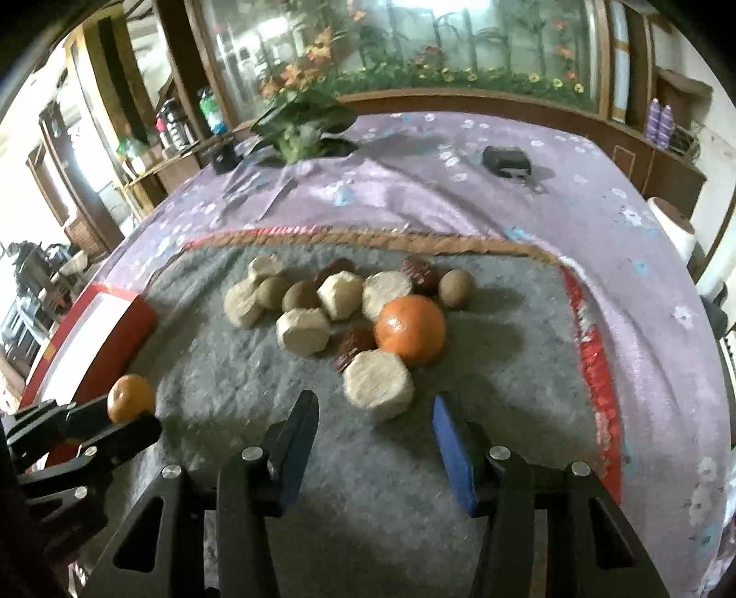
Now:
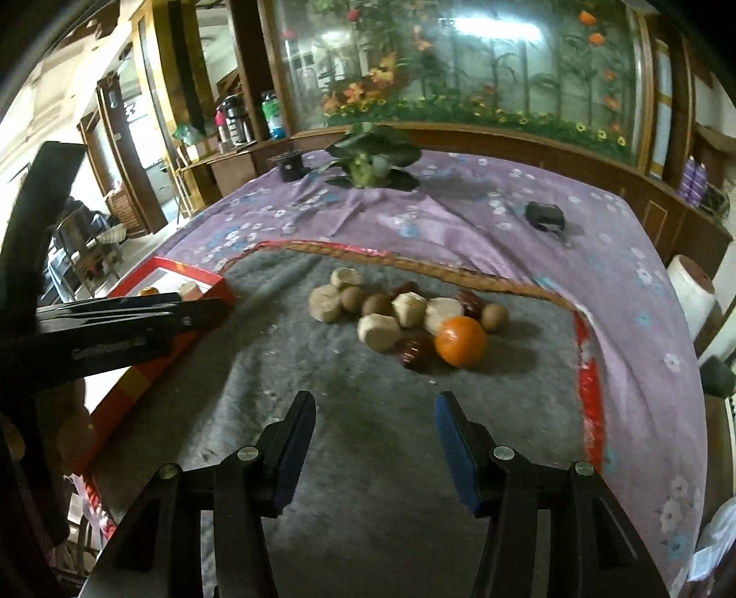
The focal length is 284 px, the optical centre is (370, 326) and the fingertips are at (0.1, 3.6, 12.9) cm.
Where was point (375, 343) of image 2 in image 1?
[299, 347]
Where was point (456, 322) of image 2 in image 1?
[399, 303]
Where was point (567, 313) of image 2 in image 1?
[552, 270]
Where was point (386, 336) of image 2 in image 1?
[310, 335]
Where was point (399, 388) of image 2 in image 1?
[337, 403]
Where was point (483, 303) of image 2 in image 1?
[440, 271]
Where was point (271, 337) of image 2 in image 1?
[191, 356]
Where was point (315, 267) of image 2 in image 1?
[236, 261]
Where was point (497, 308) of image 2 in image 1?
[459, 276]
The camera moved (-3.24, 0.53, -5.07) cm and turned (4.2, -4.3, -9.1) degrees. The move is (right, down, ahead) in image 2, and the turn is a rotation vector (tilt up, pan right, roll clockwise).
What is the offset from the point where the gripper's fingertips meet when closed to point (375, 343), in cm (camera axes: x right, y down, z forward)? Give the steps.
Match in image 1: (299, 347)
Lens distortion: small
With the camera's turn undone = (299, 347) rotated by (-4.2, 4.3, 9.1) degrees = (317, 358)
Parallax in x = 317 - 375 = -58 px
Pixels from centre = 317 - 370 = -53 px
Depth = (focal length · move right - pixels from centre · move ahead) / parallax = (284 · (-3.24) - (-53) · (-5.07)) / (-58) = (-920.16 - 268.71) / (-58) = -1188.87 / (-58) = 20.5 cm
Right of the camera = (x - centre x) · depth / focal length = (375 - 370) · 20.5 / 284 = 0.4 cm
Down from the camera = (y - centre y) · depth / focal length = (343 - 326) · 20.5 / 284 = 1.2 cm
Offset = (right, down, depth) - fingertips = (0.4, 1.2, 20.5) - (0.1, 3.6, 12.9) = (0.3, -2.4, 7.6) cm
Between the fingers? no
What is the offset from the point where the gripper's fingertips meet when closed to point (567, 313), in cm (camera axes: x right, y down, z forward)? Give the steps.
Match in image 1: (552, 270)
Lens distortion: too large to triangulate
Depth by eye ≈ 19.4 cm
Right of the camera ≈ 16.2 cm
Down from the camera ≈ -1.1 cm
Offset = (right, down, depth) - fingertips = (16.2, -1.1, 19.4) - (0.1, 3.6, 12.9) = (16.1, -4.7, 6.5) cm
Between the fingers? no
